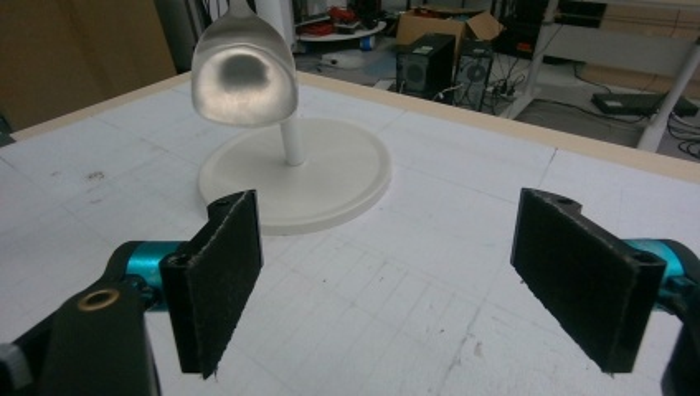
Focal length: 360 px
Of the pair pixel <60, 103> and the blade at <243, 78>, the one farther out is pixel <60, 103>.
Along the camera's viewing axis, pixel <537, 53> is 185.1 cm out.
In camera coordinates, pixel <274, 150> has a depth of 41.8 cm.
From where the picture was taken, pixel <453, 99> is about 185.9 cm away.
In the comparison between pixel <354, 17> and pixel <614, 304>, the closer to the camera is pixel <614, 304>.
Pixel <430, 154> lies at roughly 42.2 cm from the camera.
